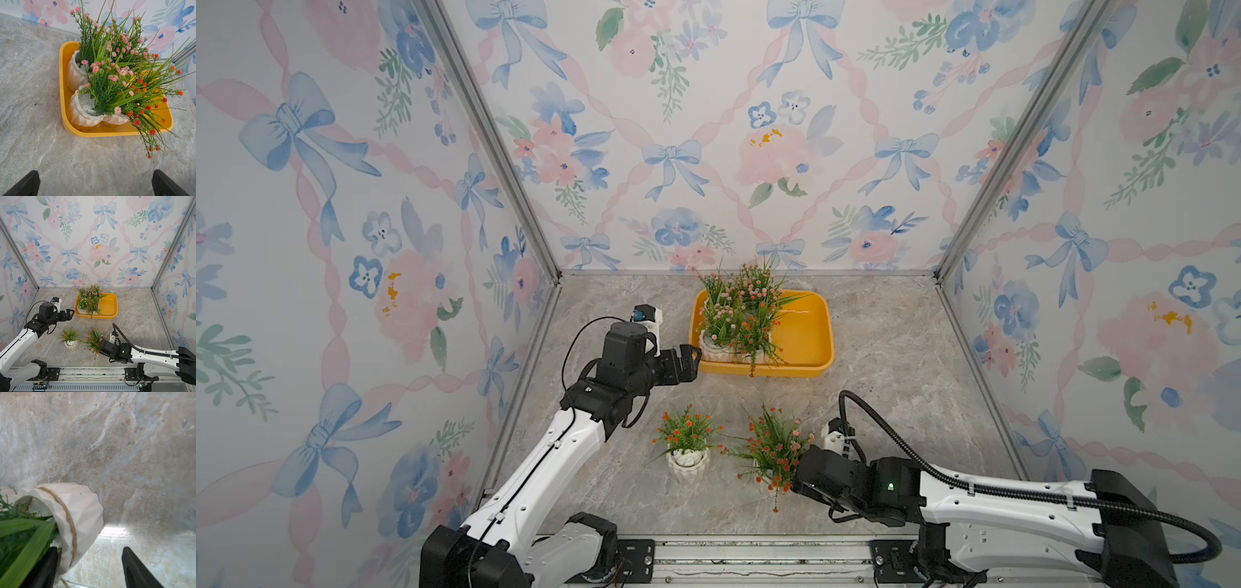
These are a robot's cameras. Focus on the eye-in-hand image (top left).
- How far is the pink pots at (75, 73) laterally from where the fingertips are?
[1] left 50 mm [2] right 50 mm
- 1
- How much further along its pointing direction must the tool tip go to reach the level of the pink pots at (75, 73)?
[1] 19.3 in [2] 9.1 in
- 2
